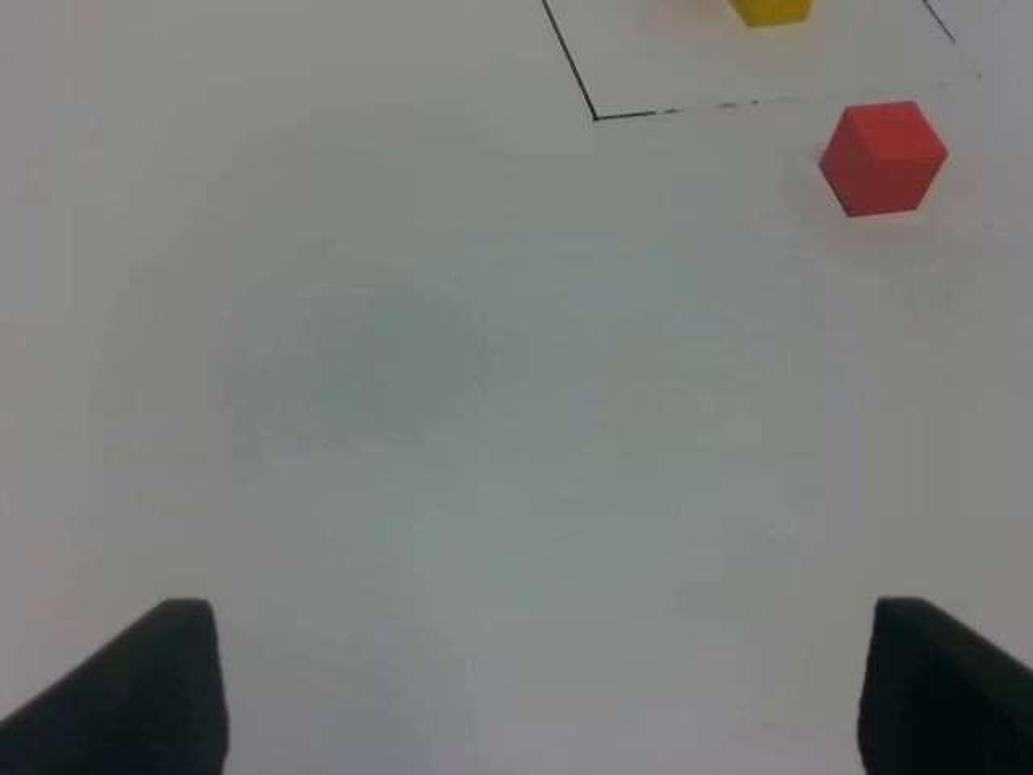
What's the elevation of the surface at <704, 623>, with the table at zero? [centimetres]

About 0.0 cm

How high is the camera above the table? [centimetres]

About 33.6 cm

